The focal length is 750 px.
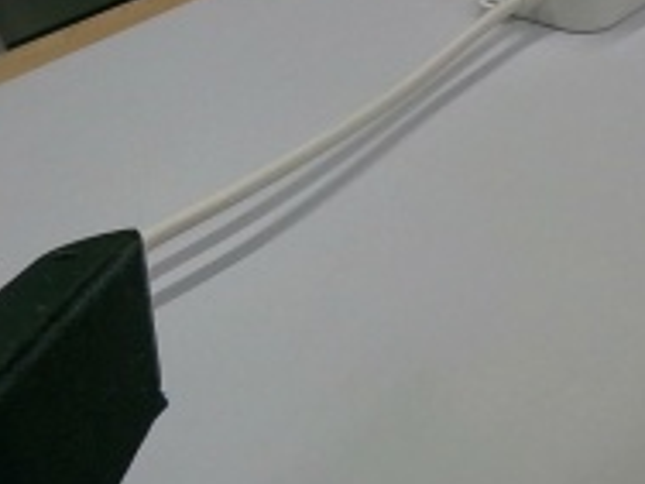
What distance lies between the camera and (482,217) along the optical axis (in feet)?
0.861

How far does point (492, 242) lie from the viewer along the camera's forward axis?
9.90 inches

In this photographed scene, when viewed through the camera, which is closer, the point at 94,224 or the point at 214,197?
the point at 214,197

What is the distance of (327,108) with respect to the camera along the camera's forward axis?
34.3cm

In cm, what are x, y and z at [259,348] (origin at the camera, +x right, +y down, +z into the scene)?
(-1.9, 3.4, 23.4)

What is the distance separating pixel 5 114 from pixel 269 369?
249 millimetres

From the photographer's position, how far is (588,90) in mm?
316

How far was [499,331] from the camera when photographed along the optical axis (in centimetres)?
21.9

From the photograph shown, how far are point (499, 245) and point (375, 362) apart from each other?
64 millimetres

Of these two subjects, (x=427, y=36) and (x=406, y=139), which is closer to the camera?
(x=406, y=139)

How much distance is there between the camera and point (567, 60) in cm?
33.9

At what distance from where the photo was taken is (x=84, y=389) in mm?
84

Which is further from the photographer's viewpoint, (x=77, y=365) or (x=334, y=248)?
(x=334, y=248)

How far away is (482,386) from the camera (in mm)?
204

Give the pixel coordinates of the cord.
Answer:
[331,142]

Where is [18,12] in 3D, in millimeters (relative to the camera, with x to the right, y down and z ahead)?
(-575, -436, 1515)

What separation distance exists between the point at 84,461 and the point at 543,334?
0.160 metres

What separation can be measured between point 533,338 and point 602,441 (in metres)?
0.041
